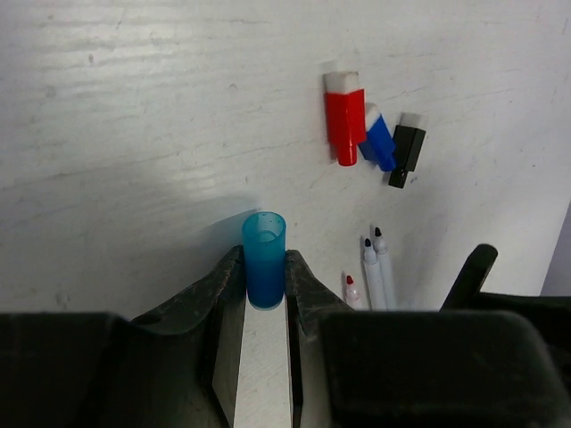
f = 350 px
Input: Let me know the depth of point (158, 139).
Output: I'd estimate 11.4 cm.
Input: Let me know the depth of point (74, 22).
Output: I'd estimate 9.1 cm.
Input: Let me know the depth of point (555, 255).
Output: I'd estimate 57.3 cm.
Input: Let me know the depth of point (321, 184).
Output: I'd estimate 16.9 cm.
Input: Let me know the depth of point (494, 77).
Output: I'd estimate 24.6 cm.
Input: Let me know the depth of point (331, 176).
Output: I'd estimate 17.2 cm.
